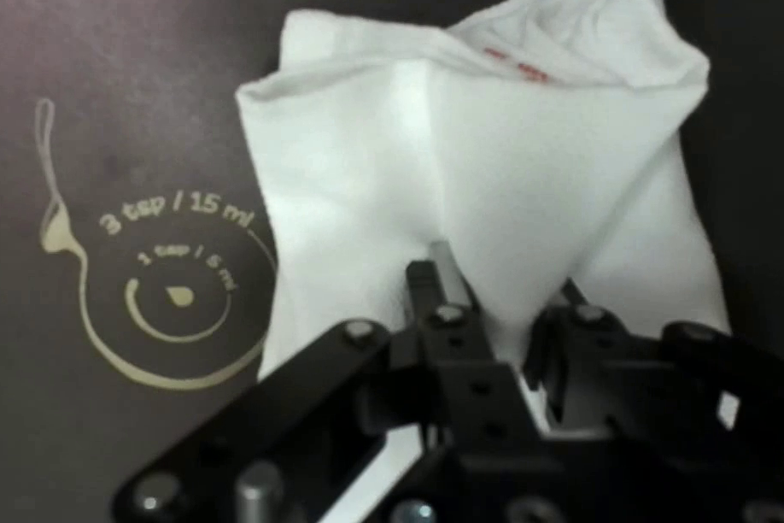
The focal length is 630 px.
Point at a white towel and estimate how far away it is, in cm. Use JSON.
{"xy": [475, 135], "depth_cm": 15.1}
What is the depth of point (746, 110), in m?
0.142
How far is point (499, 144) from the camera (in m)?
0.150
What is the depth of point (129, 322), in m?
0.179
